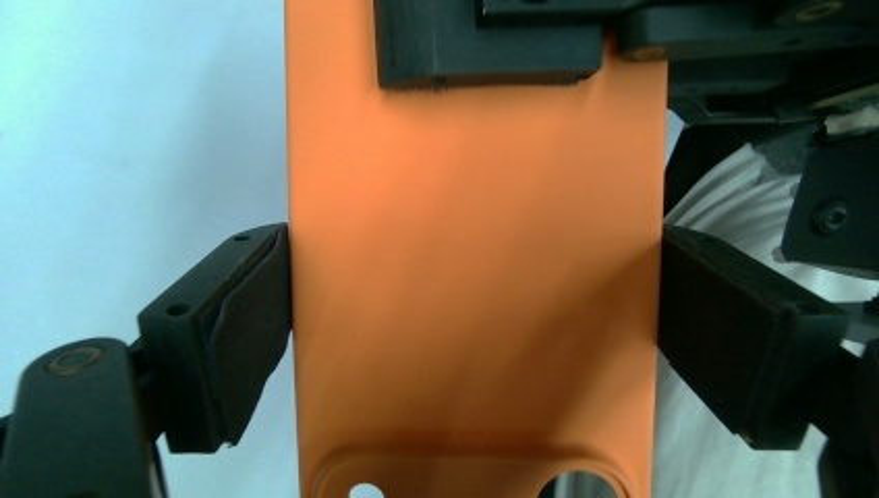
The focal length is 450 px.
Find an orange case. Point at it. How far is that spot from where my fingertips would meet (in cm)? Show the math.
Where the fingertips would meet: pixel (479, 257), depth: about 11.2 cm
Orange case: pixel (477, 191), depth: about 8.4 cm
Ahead = object depth - fingertip depth = 8.4 - 11.2 = -2.8 cm
Right of the fingertips: about -0.3 cm
Down from the fingertips: about -1.3 cm
Straight-line distance = sqrt(ahead^2 + right^2 + down^2) = sqrt((-2.8)^2 + (-0.3)^2 + (-1.3)^2) = 3.1 cm
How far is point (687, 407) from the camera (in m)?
0.231
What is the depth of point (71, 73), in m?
0.166
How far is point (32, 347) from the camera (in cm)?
16.8
